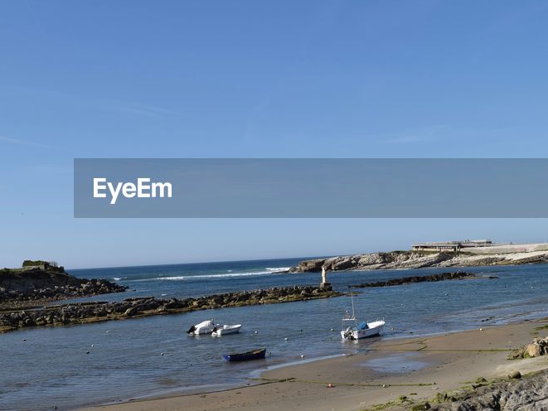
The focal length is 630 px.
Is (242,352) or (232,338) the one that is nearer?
(242,352)

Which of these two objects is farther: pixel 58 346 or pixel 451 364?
pixel 58 346

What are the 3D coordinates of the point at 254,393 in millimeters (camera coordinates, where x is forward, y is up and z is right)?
(22859, -6769, -719)

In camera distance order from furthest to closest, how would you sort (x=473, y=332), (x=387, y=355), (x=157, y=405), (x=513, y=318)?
(x=513, y=318)
(x=473, y=332)
(x=387, y=355)
(x=157, y=405)

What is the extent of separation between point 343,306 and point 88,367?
35.6m

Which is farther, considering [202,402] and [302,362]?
[302,362]

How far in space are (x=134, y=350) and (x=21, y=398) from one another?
12853 mm

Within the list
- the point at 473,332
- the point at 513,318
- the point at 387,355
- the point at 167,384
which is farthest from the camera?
the point at 513,318

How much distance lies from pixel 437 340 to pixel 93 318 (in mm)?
33540

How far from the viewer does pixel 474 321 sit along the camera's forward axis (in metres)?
43.8

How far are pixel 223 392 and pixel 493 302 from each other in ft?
141

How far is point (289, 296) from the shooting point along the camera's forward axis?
7631 cm

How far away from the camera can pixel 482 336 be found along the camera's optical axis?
35193mm

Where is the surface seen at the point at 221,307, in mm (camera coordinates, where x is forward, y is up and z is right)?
(66357, -10797, -5583)

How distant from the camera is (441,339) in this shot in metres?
35.4

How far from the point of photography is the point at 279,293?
78.1 m

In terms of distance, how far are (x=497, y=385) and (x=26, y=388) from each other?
1906cm

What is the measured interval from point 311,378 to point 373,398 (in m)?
5.64

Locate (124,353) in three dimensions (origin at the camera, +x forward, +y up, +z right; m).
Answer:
(36.23, -8.59, -8.69)

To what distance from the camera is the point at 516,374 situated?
19856mm

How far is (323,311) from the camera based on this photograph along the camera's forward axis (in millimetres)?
57906

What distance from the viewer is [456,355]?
28.8 metres

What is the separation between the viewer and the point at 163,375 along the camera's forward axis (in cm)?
2841
